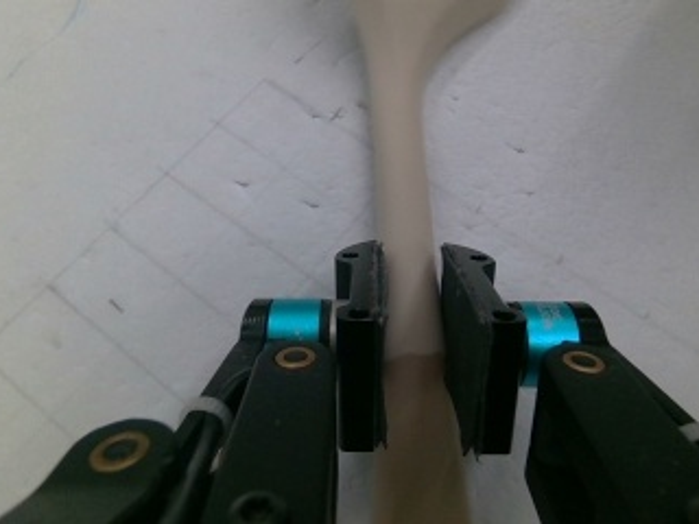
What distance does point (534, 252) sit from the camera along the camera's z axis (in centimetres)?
11.7

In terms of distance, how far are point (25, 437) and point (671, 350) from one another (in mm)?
145

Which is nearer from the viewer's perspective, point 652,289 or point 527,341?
point 527,341

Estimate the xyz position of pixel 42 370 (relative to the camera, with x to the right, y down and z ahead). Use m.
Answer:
(-0.068, 0.024, 0.107)

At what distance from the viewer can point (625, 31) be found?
0.143m

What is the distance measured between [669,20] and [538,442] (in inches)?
5.80

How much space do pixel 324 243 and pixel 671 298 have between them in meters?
0.086

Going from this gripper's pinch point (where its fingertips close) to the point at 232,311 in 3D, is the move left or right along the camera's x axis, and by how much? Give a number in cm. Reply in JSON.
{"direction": "left", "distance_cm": 4.1}

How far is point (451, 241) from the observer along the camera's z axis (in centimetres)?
11.2

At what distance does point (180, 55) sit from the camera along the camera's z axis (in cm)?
14.0

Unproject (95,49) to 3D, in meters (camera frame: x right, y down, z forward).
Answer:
(-0.075, -0.063, 0.141)

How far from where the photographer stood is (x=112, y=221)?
0.120m

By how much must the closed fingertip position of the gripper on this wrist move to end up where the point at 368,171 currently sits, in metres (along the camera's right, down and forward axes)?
(-0.009, -0.031, 0.008)

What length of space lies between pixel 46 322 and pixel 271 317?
0.066m

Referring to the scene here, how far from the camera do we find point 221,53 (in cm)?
14.0

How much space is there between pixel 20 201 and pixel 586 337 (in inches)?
5.26

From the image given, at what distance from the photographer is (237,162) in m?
0.126

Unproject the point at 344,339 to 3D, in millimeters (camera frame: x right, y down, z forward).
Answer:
(-1, 11, 70)

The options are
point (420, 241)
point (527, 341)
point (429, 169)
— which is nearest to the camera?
point (527, 341)

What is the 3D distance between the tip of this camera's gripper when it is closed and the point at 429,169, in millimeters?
33

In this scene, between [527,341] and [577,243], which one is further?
[577,243]

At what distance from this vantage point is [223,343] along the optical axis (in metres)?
0.109

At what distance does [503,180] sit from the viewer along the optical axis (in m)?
0.124

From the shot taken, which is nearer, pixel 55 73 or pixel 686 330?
pixel 686 330

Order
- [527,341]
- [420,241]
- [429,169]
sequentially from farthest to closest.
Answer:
[429,169], [420,241], [527,341]

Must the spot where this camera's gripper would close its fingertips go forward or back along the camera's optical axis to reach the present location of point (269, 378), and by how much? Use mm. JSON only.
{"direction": "back", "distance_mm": 50}

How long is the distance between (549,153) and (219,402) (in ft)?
0.349
